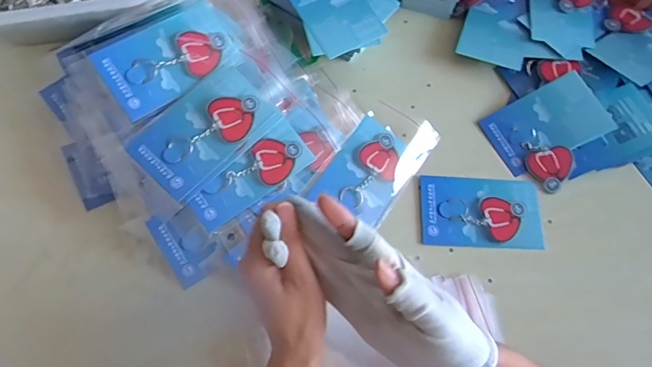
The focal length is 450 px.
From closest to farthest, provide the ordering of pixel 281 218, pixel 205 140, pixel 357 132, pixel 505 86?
pixel 281 218, pixel 205 140, pixel 357 132, pixel 505 86

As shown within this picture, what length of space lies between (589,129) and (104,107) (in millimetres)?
553

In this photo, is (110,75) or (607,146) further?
(607,146)

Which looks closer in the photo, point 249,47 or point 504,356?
point 504,356

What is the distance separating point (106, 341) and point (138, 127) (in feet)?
0.71

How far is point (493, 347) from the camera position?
12.38 inches

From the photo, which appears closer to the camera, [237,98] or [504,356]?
[504,356]

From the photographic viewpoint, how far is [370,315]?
1.036 feet

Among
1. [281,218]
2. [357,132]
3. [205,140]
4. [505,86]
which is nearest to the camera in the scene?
[281,218]

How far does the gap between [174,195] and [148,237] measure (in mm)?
58

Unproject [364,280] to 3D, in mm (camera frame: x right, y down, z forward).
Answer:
(27, 67, 312)

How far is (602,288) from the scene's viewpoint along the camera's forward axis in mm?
493

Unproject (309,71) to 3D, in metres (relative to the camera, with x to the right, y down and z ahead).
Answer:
(-0.020, -0.134, 0.537)

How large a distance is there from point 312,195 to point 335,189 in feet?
0.09

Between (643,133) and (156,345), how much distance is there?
1.947ft

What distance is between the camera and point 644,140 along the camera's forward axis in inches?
21.01

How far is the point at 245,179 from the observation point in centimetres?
46.0

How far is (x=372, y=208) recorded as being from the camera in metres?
0.49

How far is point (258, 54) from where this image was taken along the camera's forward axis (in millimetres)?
495

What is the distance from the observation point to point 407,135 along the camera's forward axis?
53.2 cm

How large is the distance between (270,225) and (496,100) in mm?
385

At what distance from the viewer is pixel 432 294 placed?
29.1 centimetres

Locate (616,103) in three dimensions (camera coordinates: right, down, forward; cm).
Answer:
(35.4, -9.7, 54.6)
